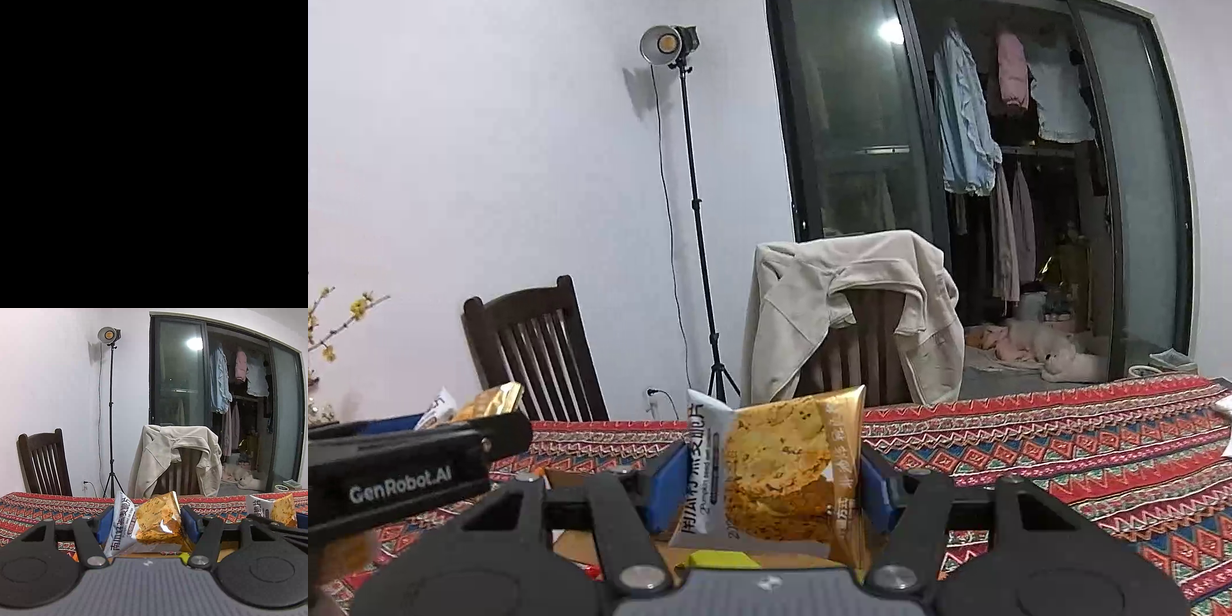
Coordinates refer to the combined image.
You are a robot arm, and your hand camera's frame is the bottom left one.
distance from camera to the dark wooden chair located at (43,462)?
~80.7 cm

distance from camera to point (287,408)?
~190.8 cm

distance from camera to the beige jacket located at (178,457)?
~111.7 cm

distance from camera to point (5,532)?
~31.4 cm

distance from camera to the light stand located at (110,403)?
~160.3 cm

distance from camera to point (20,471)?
~63.4 cm

